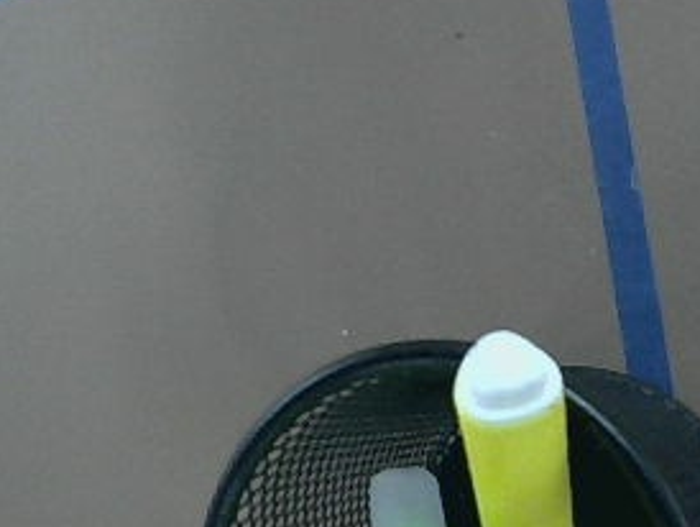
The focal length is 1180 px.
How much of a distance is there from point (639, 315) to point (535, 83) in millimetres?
64

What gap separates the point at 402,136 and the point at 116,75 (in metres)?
0.096

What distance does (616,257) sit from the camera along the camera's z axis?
0.928 ft

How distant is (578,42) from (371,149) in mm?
61

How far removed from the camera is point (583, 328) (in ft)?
0.936

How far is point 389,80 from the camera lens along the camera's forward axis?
31.2 centimetres

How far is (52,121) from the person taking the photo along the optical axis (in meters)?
0.360

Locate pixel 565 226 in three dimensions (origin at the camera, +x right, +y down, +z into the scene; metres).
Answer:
(0.053, -0.009, 0.289)

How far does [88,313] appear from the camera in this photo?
34.9 centimetres

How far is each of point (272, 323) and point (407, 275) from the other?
0.042 m

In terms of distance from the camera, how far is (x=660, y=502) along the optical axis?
0.198 metres

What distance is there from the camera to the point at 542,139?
293 mm

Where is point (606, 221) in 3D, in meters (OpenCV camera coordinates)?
(0.062, -0.010, 0.285)

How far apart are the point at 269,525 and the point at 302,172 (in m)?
0.119

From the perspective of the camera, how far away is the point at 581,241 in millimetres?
287

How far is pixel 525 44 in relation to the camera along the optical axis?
29.7 centimetres

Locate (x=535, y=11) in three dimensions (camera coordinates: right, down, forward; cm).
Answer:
(4.7, -6.4, 29.6)

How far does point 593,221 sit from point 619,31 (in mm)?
47
